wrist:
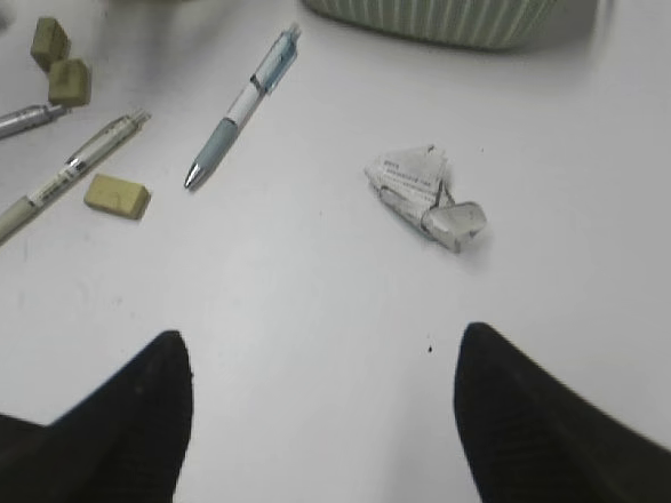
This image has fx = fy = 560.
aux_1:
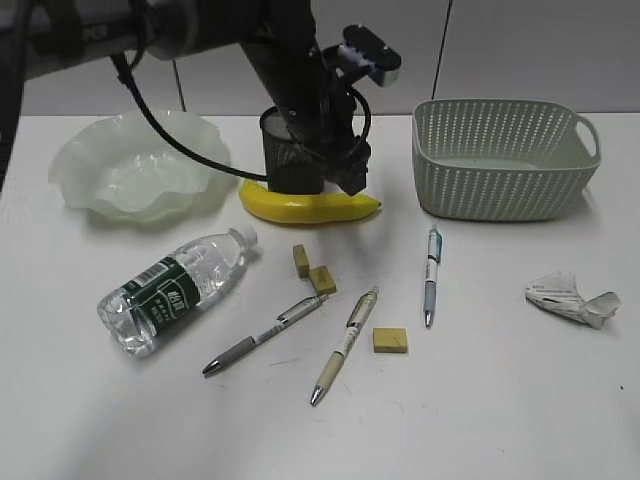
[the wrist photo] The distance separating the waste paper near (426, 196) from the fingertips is 226 mm.
